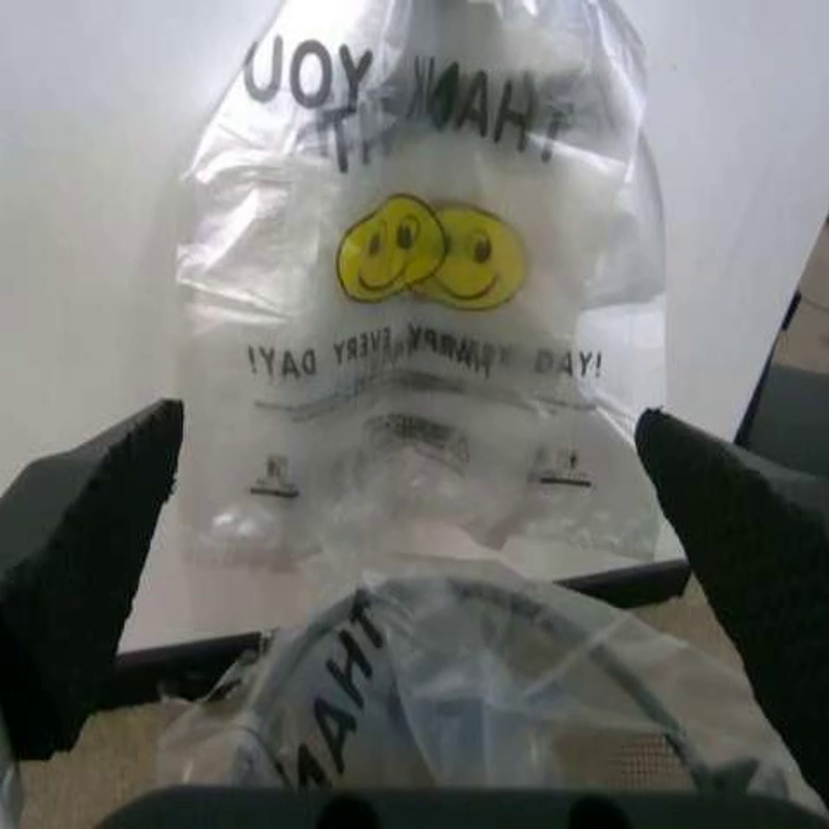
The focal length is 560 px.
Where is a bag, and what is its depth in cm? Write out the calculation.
Pixel: (422, 251)
Endpoints: (180, 283), (662, 279)
Apparent size = √((662 - 180)² + (283 - 279)²) = 482 px
Physical size ≈ 34.9 cm
Depth = focal length × physical size / apparent size = 560 × 34.9 / 482 = 40.5 cm
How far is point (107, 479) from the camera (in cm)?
9.6
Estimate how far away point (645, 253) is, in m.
0.414
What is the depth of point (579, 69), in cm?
36.5
